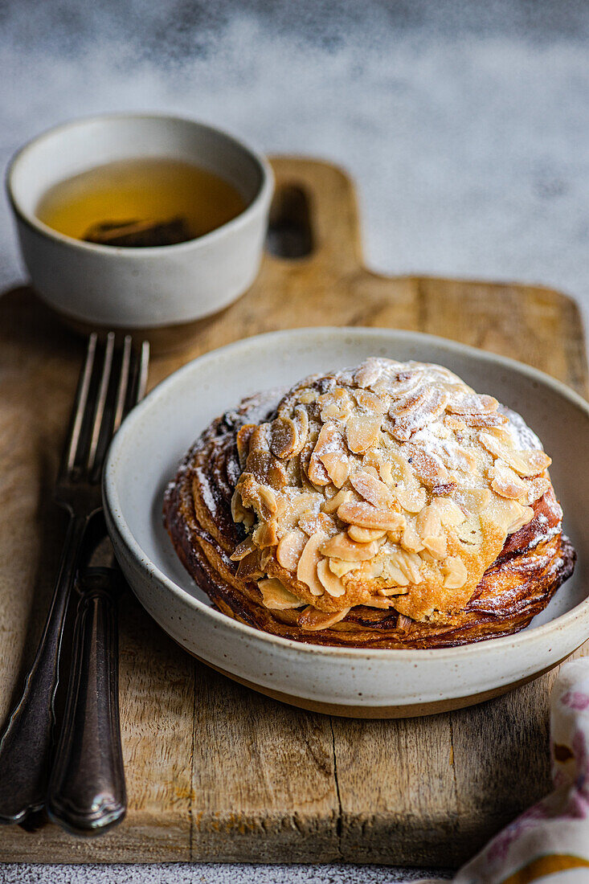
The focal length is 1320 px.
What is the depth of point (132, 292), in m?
0.456
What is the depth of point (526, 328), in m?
0.496
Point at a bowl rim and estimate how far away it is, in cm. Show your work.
Pixel: (148, 249)
Endpoints: (5, 186), (272, 186)
Span in pixels = 272 − 5 = 267 px
Real span ≈ 9.4 cm
Distance = focal length × real span ÷ span in pixels = 1320 × 9.4 ÷ 267 = 46.5 cm
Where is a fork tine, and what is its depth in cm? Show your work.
Pixel: (101, 400)
Endpoints: (90, 471), (112, 332)
Span in pixels = √((112 − 90)² + (471 − 332)²) = 141 px
Real span ≈ 4.7 cm
Distance = focal length × real span ÷ span in pixels = 1320 × 4.7 ÷ 141 = 44.0 cm
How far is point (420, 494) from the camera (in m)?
0.342
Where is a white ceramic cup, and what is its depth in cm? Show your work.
Pixel: (142, 268)
Endpoints: (15, 214), (264, 233)
Span in pixels = √((264 − 15)² + (233 − 214)²) = 250 px
Real span ≈ 8.8 cm
Distance = focal length × real span ÷ span in pixels = 1320 × 8.8 ÷ 250 = 46.5 cm
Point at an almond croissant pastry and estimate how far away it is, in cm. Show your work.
Pixel: (374, 510)
Endpoints: (168, 500), (561, 524)
Span in pixels = √((561 − 168)² + (524 − 500)²) = 394 px
Real span ≈ 10.3 cm
Distance = focal length × real span ÷ span in pixels = 1320 × 10.3 ÷ 394 = 34.5 cm
